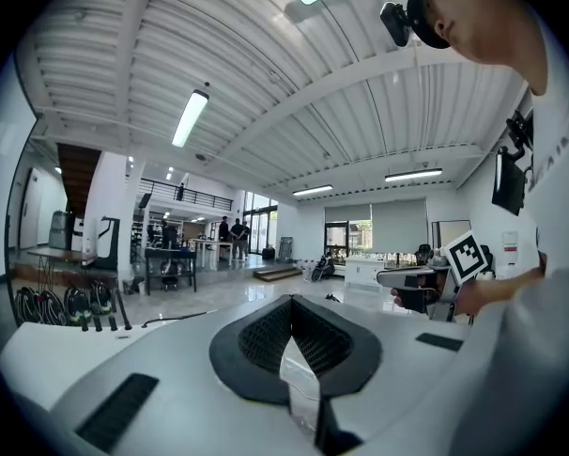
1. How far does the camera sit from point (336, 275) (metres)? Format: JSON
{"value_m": 4.84}
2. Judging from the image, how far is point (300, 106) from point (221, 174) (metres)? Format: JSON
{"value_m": 2.84}
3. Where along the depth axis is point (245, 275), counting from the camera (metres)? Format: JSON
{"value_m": 4.20}
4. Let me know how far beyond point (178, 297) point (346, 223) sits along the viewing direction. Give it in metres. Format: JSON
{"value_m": 2.71}
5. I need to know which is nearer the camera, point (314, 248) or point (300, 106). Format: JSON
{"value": "point (300, 106)"}
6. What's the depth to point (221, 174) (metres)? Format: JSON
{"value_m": 3.49}
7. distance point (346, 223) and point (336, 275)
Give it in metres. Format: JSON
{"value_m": 1.93}
